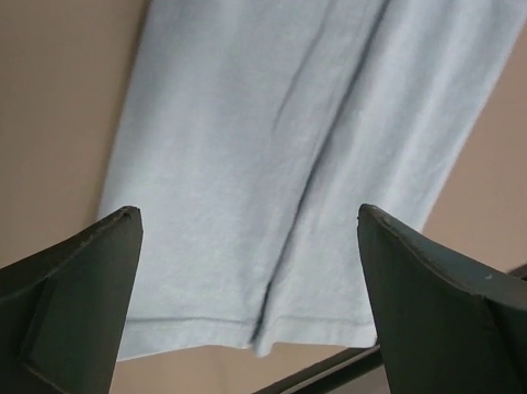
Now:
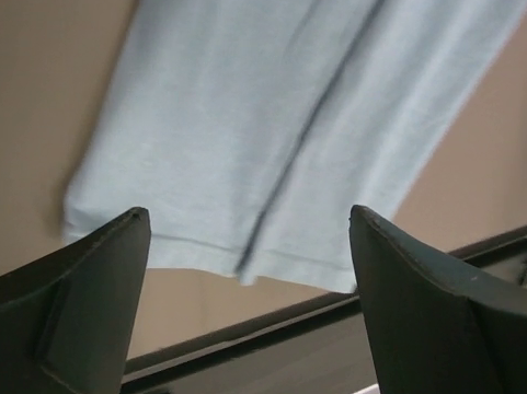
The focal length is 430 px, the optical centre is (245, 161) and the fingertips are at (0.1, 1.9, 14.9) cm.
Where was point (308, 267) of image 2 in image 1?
[324, 327]
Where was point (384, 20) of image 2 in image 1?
[367, 82]
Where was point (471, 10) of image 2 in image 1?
[455, 58]
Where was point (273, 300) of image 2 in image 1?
[293, 363]
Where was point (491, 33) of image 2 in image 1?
[479, 76]
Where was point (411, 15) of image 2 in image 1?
[395, 73]
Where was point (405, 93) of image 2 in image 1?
[400, 146]
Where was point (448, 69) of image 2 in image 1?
[441, 117]
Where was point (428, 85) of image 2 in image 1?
[423, 135]
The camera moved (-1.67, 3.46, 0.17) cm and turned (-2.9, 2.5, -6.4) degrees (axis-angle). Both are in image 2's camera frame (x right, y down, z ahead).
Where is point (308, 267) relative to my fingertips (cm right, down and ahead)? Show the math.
Same point in image 1: (324, 327)
Lens distortion: small
Corrected for the turn = (324, 327) rotated by (2.9, -2.5, 6.4) degrees = (286, 308)
Shift in y = 308 - 267 = 41 px
Pixels from centre = 308 - 161 = 147 px
Depth = (focal length * move down - pixels from centre * move ahead) / shift = (430 * 3.46 - 147 * 0.17) / 41 = (1487.8 - 24.99) / 41 = 1462.81 / 41 = 35.7 cm
Right of the camera = (x - centre x) * depth / focal length = (308 - 245) * 35.7 / 430 = 5.2 cm
Down from the camera = (y - centre y) * depth / focal length = (267 - 161) * 35.7 / 430 = 8.8 cm
From the fingertips = (right, down, depth) - fingertips = (5.2, 8.8, 35.7) - (0.1, 1.9, 14.9) = (5.1, 6.9, 20.8) cm
Between the fingers? no
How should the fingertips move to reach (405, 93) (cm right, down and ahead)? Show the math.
Same point in image 1: (400, 146)
Lens distortion: small
Corrected for the turn = (400, 146) rotated by (2.9, -2.5, 6.4) degrees = (381, 141)
Shift in y = 141 - 93 = 48 px
Pixels from centre = 141 - 161 = -20 px
Depth = (focal length * move down - pixels from centre * move ahead) / shift = (430 * 3.46 - (-20) * 0.17) / 48 = (1487.8 - (-3.4)) / 48 = 1491.2 / 48 = 31.1 cm
Right of the camera ~ 11.7 cm
Down from the camera ~ -4.9 cm
From the fingertips = (right, down, depth) - fingertips = (11.7, -4.9, 31.1) - (0.1, 1.9, 14.9) = (11.6, -6.8, 16.2) cm
Between the fingers? no
